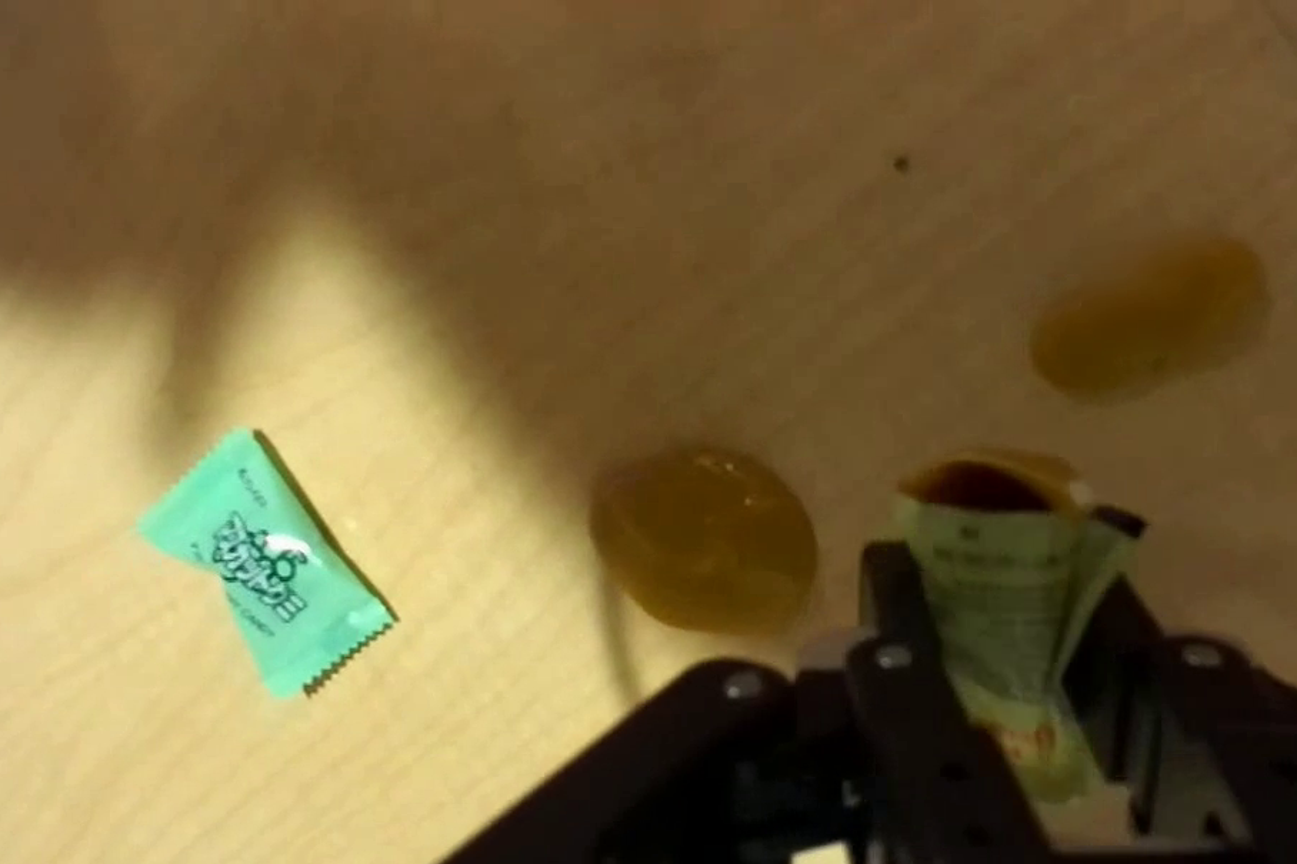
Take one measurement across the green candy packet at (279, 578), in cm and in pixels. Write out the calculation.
Physical size ≈ 5.8 cm
Endpoints: (190, 469), (347, 661)
Size in pixels = sqrt((347 - 190)^2 + (661 - 469)^2) = 248 px
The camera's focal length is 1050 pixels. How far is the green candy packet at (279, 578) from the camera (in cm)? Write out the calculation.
Depth = focal length * physical size / size in pixels = 1050 * 5.8 / 248 = 24.6 cm
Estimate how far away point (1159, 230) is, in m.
0.176
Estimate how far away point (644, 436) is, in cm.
21.6
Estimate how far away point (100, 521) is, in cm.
27.0
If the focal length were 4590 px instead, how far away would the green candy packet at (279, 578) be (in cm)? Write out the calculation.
Depth = focal length * physical size / size in pixels = 4590 * 5.8 / 248 = 107.3 cm
